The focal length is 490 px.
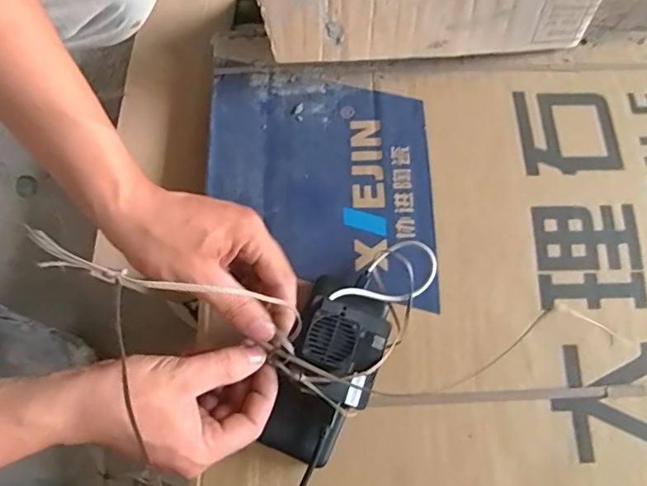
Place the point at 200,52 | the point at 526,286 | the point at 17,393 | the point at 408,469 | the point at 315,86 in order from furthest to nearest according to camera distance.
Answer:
the point at 200,52 → the point at 315,86 → the point at 526,286 → the point at 408,469 → the point at 17,393

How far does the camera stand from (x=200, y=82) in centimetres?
60.5

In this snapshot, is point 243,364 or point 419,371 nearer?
point 243,364

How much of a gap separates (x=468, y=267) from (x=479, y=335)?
68 mm

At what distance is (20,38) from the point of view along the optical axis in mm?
301

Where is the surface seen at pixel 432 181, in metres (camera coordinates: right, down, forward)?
(0.115, -0.064, 0.516)

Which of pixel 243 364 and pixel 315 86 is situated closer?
pixel 243 364

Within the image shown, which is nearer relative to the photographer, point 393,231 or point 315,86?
point 393,231

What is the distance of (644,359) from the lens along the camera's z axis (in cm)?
47.7

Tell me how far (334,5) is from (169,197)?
25.8cm

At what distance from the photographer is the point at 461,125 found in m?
0.537

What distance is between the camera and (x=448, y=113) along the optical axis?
54.2cm

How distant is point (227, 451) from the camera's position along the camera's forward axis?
361 mm

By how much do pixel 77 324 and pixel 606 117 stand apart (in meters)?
0.654

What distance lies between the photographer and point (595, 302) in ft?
1.590

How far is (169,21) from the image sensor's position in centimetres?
61.2

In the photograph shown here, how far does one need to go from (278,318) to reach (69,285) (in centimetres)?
35.5

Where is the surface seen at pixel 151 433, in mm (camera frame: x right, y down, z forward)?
(-116, 128, 331)

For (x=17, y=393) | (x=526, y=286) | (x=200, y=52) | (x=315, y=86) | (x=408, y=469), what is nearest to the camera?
(x=17, y=393)

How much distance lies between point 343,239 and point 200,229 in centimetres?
18.5

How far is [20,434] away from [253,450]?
197 millimetres

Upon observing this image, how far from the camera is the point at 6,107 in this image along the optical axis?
311mm

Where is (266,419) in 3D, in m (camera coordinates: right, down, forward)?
(-0.045, 0.138, 0.385)
